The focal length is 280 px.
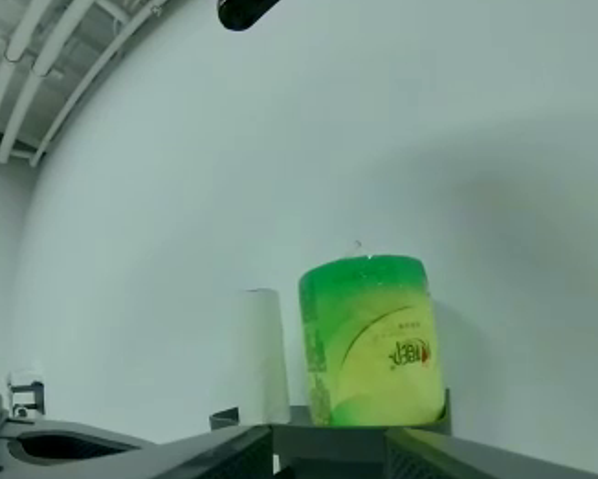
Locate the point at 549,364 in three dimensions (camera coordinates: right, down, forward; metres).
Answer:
(0.187, 0.086, 0.145)

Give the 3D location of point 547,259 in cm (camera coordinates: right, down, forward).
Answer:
(19.3, 0.7, 17.0)

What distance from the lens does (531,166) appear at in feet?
0.645

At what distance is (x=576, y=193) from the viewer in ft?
0.556

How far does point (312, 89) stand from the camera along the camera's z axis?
0.362 m

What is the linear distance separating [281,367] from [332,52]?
15.95 inches

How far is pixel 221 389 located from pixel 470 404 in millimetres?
266

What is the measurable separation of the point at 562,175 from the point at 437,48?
205 millimetres

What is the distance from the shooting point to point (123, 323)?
441 mm

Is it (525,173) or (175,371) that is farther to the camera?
(175,371)

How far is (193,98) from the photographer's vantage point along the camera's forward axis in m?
0.541

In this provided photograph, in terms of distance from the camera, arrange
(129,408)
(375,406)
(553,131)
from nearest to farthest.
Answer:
(375,406)
(553,131)
(129,408)

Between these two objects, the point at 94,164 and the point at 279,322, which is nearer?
the point at 279,322

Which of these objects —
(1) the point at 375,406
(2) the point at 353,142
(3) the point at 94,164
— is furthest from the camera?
(3) the point at 94,164

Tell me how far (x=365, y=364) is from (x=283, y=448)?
0.077 meters

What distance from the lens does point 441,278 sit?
0.690 ft

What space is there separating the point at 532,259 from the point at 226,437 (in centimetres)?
23.7

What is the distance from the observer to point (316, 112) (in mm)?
343

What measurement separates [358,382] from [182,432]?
313 millimetres

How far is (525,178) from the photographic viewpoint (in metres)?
0.196

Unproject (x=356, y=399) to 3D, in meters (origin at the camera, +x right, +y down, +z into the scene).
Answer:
(0.031, 0.086, 0.132)

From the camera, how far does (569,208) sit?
170mm

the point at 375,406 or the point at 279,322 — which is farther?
the point at 279,322
